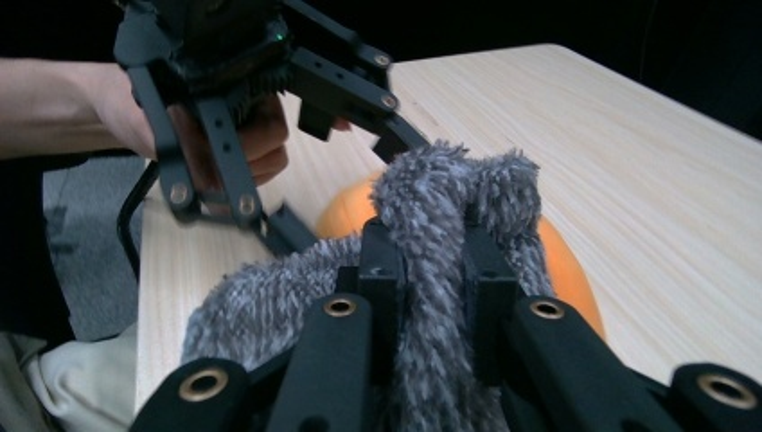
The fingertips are 13 centimeters off the work surface.
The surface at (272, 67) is 14 centimeters above the work surface.
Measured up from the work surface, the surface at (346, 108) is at 13 centimeters.
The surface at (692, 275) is 0 centimeters above the work surface.
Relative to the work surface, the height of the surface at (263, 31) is 16 centimeters.
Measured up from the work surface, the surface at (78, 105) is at 10 centimeters.
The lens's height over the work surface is 21 centimeters.
